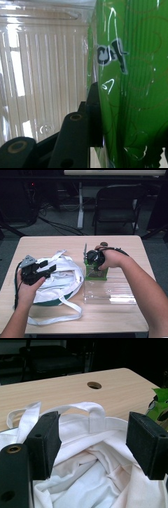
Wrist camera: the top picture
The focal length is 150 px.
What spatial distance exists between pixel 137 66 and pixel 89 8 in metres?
0.15

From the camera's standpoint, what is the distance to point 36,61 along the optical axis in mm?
188

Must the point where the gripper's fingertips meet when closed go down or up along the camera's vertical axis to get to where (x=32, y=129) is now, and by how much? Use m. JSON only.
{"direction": "down", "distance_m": 0.051}

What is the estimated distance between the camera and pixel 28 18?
0.583ft

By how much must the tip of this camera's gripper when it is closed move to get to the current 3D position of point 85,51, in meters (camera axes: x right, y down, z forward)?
(-0.024, -0.046, 0.078)

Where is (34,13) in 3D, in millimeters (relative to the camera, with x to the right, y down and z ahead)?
(-54, -78, 177)

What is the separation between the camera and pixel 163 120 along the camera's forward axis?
61 mm

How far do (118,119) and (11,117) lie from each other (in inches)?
6.83

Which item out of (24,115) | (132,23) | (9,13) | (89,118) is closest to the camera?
(132,23)

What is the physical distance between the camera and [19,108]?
200mm

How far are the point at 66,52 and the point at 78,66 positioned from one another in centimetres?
2.2

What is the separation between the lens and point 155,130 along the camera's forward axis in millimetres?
63

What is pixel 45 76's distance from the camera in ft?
0.63

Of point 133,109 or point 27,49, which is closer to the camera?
point 133,109

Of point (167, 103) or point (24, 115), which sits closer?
point (167, 103)

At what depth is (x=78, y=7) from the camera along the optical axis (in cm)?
17.7

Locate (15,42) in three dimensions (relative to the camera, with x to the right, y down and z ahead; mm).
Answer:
(-75, -46, 183)

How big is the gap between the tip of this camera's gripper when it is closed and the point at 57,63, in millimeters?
103

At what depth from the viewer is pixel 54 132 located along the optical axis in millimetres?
209

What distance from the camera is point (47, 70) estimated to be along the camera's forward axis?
0.626ft

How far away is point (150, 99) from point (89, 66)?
0.452 ft

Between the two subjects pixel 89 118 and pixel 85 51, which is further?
pixel 85 51

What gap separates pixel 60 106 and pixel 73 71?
47mm

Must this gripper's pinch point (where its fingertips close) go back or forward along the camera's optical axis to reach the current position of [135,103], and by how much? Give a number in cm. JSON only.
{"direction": "back", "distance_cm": 5.1}

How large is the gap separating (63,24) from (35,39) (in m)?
0.04

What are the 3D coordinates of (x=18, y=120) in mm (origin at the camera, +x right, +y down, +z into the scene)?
(-80, 46, 203)

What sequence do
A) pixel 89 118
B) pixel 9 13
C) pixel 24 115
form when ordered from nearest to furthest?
pixel 89 118
pixel 9 13
pixel 24 115
